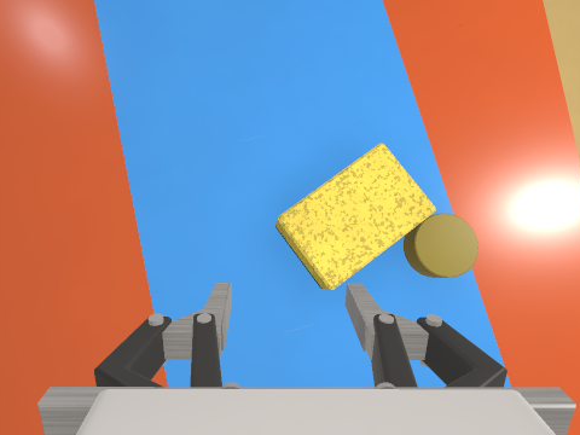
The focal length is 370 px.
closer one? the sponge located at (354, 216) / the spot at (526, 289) The sponge located at (354, 216).
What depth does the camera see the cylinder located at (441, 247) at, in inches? 11.1 in.
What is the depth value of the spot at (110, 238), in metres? 0.283 m.
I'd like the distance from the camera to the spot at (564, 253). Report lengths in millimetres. 316 mm.
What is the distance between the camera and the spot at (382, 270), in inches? 11.8 in.
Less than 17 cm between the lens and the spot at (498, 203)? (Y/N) N.
